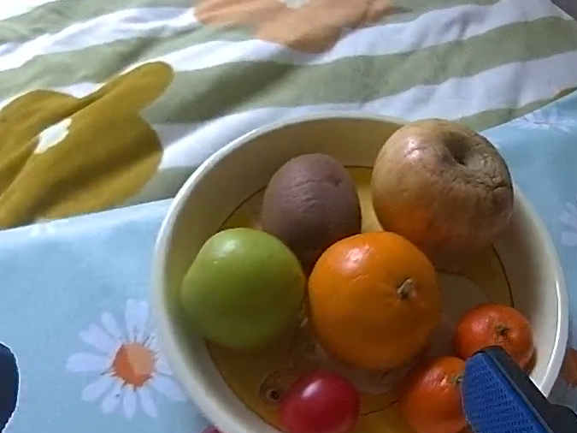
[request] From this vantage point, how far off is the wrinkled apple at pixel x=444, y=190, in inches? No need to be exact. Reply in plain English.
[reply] The range from the camera to the wrinkled apple at pixel x=444, y=190 is 9 inches.
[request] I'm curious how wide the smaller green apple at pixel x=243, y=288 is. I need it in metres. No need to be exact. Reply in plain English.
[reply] The smaller green apple at pixel x=243, y=288 is roughly 0.05 metres across.
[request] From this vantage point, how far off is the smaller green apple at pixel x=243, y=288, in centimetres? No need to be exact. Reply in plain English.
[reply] The smaller green apple at pixel x=243, y=288 appears at a camera distance of 21 centimetres.
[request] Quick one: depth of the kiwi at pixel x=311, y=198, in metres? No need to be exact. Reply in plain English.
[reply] The depth of the kiwi at pixel x=311, y=198 is 0.25 metres.
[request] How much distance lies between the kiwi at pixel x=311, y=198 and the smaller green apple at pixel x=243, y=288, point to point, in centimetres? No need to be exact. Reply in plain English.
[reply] Straight-line distance, the kiwi at pixel x=311, y=198 to the smaller green apple at pixel x=243, y=288: 6 centimetres.
